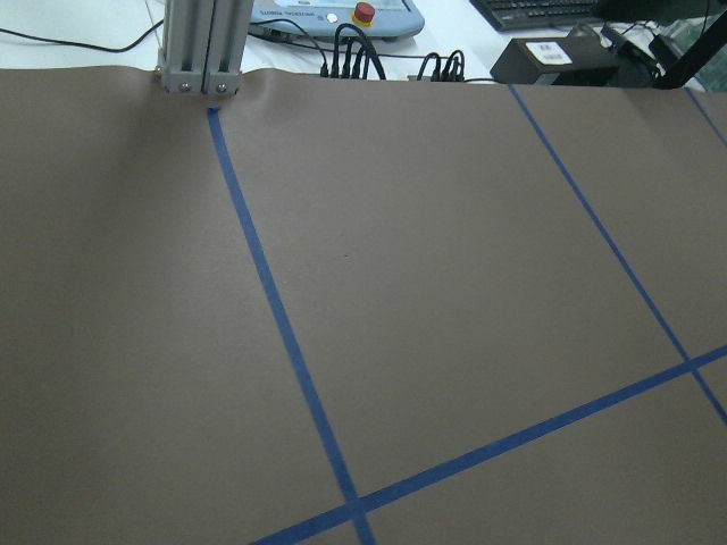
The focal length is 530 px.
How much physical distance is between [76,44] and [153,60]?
3.24 inches

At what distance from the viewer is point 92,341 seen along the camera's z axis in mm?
339

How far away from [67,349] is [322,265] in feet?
0.63

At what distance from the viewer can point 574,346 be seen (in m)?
0.49

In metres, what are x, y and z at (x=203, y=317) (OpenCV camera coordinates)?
(-0.113, 0.030, 0.375)

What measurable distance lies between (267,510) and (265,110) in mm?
348

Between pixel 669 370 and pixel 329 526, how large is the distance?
379 mm

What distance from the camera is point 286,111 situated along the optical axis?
0.51 meters

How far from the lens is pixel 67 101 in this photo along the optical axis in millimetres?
423

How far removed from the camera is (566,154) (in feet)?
2.12

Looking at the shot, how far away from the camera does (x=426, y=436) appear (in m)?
0.39

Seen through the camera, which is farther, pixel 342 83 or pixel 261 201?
pixel 342 83

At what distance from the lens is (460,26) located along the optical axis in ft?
3.03

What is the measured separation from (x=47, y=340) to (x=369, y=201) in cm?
28.1

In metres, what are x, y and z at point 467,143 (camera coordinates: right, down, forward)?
(0.115, -0.146, 0.586)

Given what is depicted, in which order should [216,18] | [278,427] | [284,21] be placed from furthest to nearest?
1. [284,21]
2. [216,18]
3. [278,427]

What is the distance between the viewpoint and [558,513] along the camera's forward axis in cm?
39.7

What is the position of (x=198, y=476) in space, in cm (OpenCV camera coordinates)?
(-10.1, 12.3, 32.2)

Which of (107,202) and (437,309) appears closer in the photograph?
(107,202)

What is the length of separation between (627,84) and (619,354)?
0.66m

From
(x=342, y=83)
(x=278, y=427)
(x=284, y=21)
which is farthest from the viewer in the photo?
(x=284, y=21)

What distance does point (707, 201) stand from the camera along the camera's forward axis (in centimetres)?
71.3

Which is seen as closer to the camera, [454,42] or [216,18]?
[216,18]
